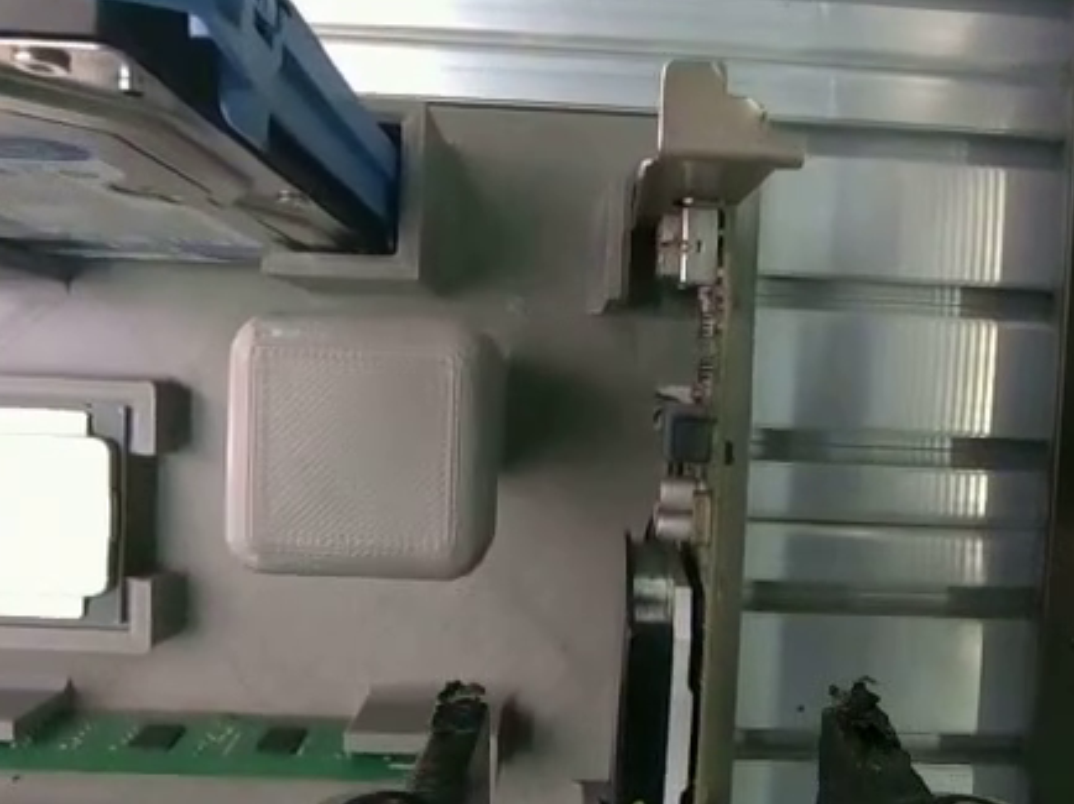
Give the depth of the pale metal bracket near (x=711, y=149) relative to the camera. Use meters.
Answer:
0.125 m
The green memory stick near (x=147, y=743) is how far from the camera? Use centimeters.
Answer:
22.9 cm
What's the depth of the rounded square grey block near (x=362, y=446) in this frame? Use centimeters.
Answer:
10.6 cm
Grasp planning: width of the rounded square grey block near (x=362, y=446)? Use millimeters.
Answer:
30 mm
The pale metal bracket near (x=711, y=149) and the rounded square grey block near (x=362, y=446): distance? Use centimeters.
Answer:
5.8 cm
